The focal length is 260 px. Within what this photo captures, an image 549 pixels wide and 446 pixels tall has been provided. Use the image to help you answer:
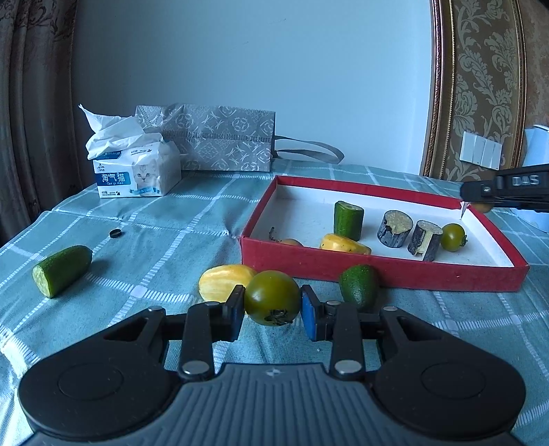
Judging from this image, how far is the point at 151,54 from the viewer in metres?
0.656

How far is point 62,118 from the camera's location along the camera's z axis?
69.1 cm

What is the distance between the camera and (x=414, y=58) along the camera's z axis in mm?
582

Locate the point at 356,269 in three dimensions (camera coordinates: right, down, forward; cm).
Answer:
(6.4, 3.6, 19.5)

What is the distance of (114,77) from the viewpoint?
691 mm

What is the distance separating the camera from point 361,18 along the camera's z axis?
553 mm

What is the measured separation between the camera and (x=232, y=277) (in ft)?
0.578

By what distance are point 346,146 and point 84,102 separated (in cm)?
99.1

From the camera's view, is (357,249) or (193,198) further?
(193,198)

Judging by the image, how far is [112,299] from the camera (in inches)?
7.18

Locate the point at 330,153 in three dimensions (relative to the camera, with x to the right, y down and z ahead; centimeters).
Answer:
(12.8, -15.9, 57.0)

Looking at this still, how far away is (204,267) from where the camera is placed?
229 mm

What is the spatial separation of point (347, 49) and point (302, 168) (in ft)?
1.381

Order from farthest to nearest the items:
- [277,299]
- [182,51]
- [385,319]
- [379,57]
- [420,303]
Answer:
1. [182,51]
2. [379,57]
3. [420,303]
4. [277,299]
5. [385,319]

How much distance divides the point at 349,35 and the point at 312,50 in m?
0.123

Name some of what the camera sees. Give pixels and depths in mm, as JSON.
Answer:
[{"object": "yellow fruit", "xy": [224, 280], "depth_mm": 177}, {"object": "red tray", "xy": [382, 270], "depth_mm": 201}, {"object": "small avocado", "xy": [359, 285], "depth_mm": 184}, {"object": "checked cloth", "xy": [153, 241], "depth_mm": 266}, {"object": "green tomato", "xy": [273, 298], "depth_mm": 131}]

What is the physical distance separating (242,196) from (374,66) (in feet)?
1.932

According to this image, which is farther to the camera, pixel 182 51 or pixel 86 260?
pixel 182 51
